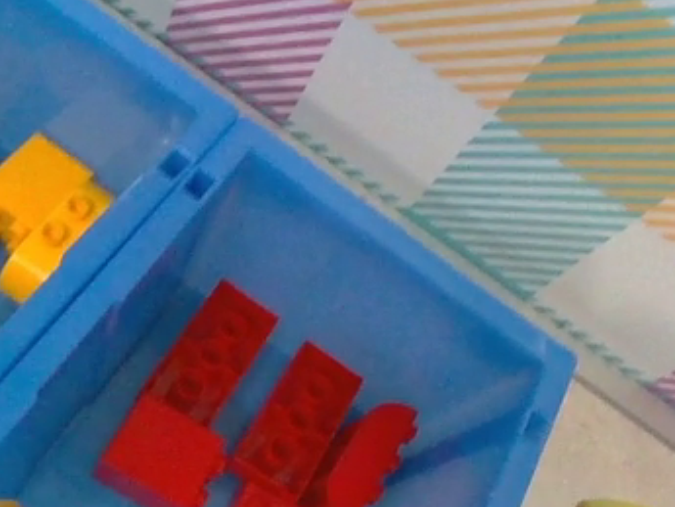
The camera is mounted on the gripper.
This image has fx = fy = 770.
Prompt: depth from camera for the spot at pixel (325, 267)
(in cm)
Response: 30 centimeters

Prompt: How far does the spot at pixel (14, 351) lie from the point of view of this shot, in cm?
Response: 21 centimeters

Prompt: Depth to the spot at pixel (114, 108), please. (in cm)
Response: 29 centimeters

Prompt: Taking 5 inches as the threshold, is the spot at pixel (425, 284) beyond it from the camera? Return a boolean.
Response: true

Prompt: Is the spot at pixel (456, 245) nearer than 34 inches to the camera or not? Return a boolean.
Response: true

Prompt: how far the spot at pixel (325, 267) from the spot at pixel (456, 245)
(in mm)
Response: 172 millimeters

